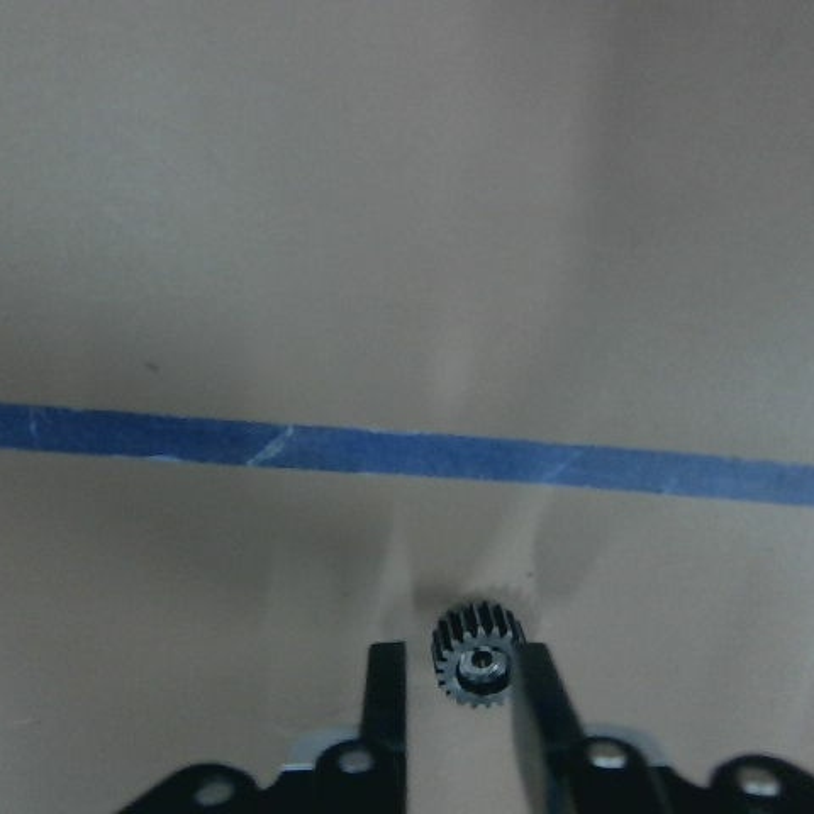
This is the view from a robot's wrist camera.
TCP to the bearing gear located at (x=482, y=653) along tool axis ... 0.015 m
